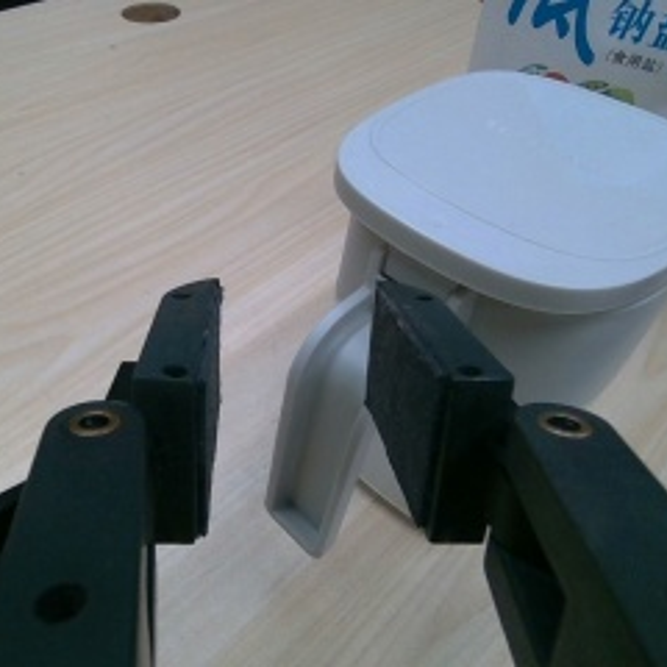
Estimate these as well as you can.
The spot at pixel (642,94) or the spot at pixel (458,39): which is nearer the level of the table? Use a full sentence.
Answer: The one that's lower is the spot at pixel (458,39).
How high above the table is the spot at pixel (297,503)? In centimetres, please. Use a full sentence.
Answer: Relative to the table, the height of the spot at pixel (297,503) is 3.0 cm.
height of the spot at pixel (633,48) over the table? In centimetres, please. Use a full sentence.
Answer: Measured up from the table, the spot at pixel (633,48) is at 9.5 cm.
